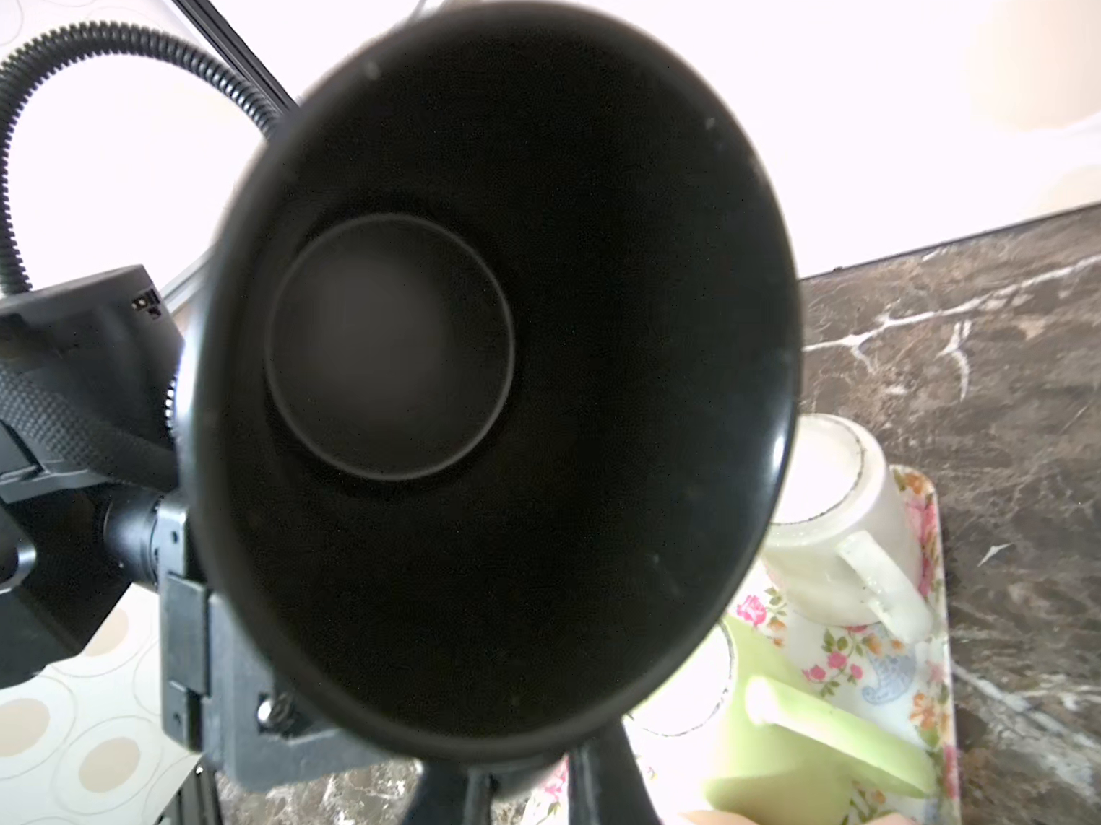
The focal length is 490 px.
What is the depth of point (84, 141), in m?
0.62
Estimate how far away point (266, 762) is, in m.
0.12
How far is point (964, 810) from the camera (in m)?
0.20
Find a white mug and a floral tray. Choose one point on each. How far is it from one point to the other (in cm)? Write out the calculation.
White mug: at (842, 550), depth ≈ 22.7 cm
Floral tray: at (885, 679), depth ≈ 24.3 cm
Gap in the image plane ≈ 7.3 cm
Depth gap = 24.3 - 22.7 = 1.6 cm
Distance = √(gap in the image plane² + depth gap²) = √(7.3² + 1.6²) = 7.5 cm
